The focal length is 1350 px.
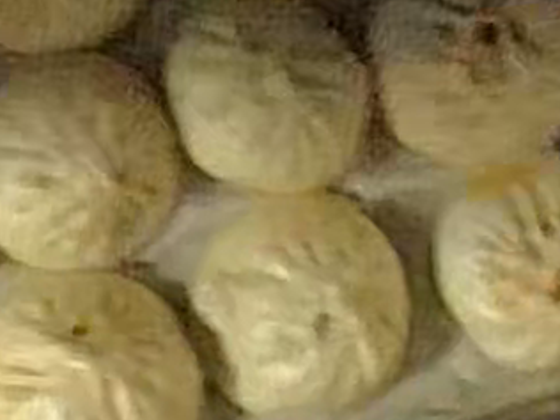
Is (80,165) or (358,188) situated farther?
(358,188)

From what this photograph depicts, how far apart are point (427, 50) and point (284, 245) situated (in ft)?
0.319

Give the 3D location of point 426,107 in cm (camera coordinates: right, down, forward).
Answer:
(5.8, -4.1, 53.8)

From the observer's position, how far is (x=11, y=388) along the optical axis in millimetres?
495

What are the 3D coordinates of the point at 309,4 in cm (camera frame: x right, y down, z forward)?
(1.2, -8.1, 53.3)

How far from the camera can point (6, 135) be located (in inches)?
19.65

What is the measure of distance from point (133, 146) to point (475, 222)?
0.455 ft

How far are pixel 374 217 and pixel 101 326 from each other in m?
0.119

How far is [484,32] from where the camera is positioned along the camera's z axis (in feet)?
1.716

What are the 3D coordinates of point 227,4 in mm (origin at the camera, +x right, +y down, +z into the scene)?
(-20, -81, 528)

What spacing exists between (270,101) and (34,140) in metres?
0.090

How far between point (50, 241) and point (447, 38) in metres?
0.172

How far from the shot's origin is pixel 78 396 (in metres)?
0.486

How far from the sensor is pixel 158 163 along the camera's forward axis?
0.514 m

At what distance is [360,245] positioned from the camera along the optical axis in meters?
0.523

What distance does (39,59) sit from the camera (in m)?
0.501

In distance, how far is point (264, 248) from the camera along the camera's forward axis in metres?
0.513

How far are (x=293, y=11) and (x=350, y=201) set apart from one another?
78mm

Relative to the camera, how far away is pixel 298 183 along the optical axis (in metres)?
0.518
